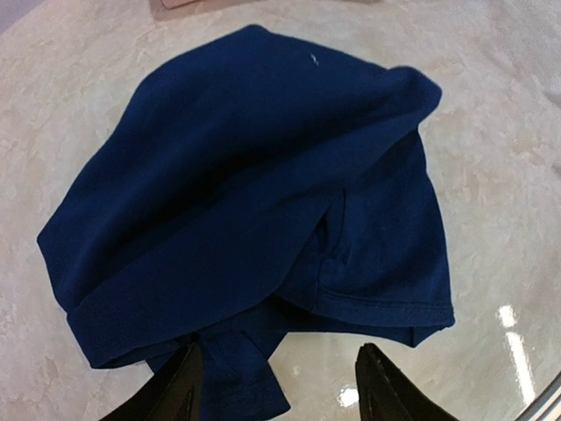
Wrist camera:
point column 468, row 348 vs point column 287, row 234 closest:
Point column 287, row 234.
distance camera to the navy garment near column 254, row 184:
0.132 m.
depth margin point column 283, row 296 over point column 279, row 106:
0.038 m.
range to point column 362, row 122:
0.136 m.
closest between point column 77, row 280 and point column 306, row 367:
Point column 77, row 280.
line length the navy garment near column 254, row 184 to point column 362, row 122:
0.060 m.
